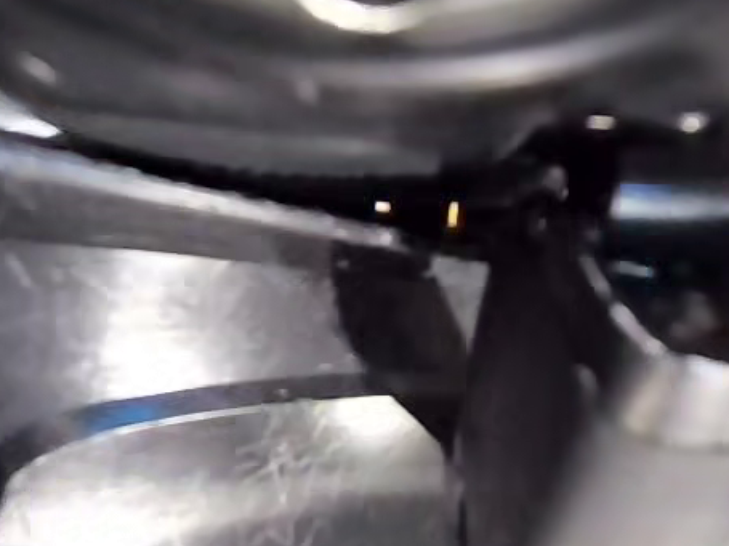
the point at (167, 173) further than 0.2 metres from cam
no

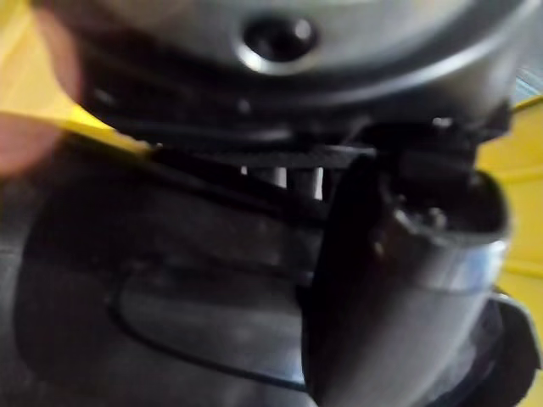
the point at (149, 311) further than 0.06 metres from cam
yes

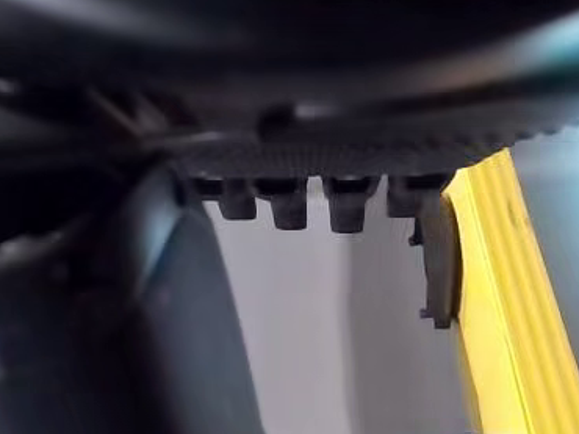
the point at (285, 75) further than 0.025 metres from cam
yes

